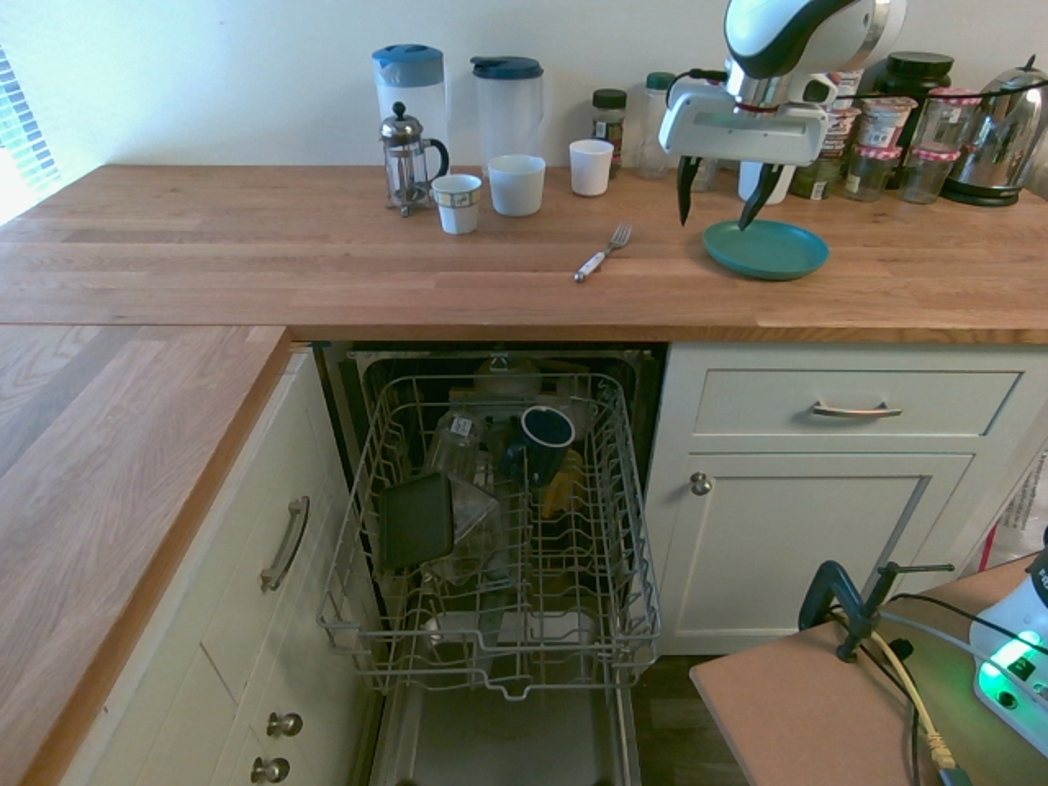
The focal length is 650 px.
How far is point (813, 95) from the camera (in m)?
0.747
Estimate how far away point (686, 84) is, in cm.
76.2
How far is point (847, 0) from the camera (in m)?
0.537
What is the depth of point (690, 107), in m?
0.766
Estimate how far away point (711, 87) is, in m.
0.765
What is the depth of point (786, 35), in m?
0.581
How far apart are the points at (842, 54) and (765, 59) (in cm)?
8.3
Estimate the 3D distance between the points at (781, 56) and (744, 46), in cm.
3.7
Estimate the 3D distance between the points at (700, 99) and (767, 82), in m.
0.074
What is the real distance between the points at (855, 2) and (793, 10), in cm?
4.9
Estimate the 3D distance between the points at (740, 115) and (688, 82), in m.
0.075
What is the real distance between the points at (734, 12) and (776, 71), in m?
0.068
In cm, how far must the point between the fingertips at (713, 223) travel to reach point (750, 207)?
5.2
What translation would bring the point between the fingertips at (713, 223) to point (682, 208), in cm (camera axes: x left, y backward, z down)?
4.8, 2.2, -1.4
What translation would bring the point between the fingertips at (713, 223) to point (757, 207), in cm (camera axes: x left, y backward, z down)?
-5.1, 2.7, -1.5
